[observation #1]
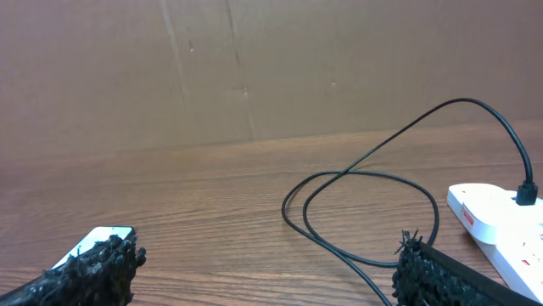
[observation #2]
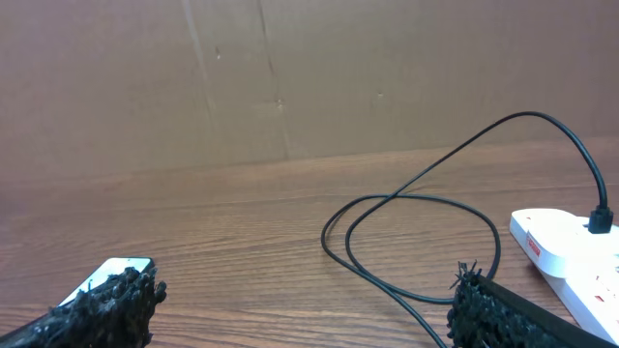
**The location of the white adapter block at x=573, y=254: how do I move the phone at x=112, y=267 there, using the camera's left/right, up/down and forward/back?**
Right by 47.4 centimetres / up by 5.6 centimetres / back by 15.1 centimetres

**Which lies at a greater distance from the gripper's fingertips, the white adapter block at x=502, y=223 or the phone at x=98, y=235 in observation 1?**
The phone

